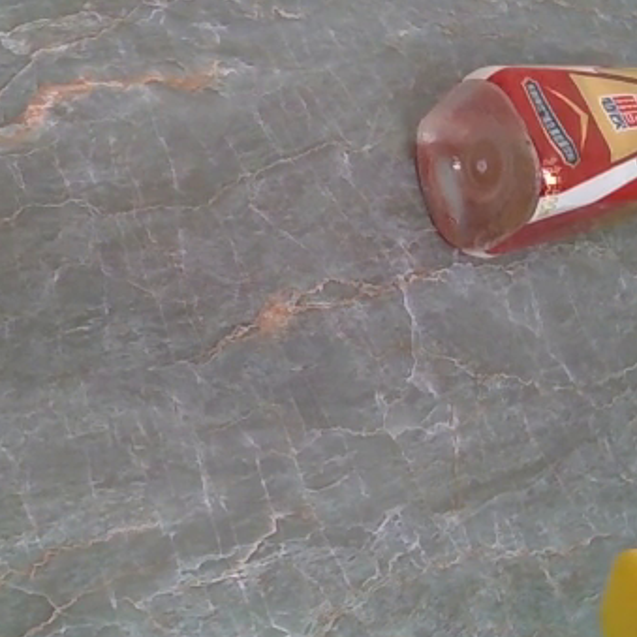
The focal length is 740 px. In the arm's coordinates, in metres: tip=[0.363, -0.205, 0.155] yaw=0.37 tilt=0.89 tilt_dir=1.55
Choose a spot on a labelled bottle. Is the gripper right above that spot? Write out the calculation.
Labelled bottle: pixel (532, 156)
Spot straight below the gripper: (32, 581)
Offset right in the image ~ 0.155 m
Offset up in the image ~ 0.145 m
Image right, in the arm's axes = (cos(yaw), sin(yaw)) = (cos(0.37), sin(0.37)) = (0.932, 0.362)
Image up, in the arm's axes = (-sin(yaw), cos(yaw)) = (-0.362, 0.932)
Move = offset right * image right + offset up * image up = 0.155 * (0.932, 0.362) + 0.145 * (-0.362, 0.932) = (0.092, 0.191) m
New position = tip + move = (0.363, -0.205) + (0.092, 0.191) = (0.455, -0.014) m
Length of the move = sqrt(0.092**2 + 0.191**2) = 0.212 m
Lined up (within 0.02 m)? 0.212 >= 0.02, so no
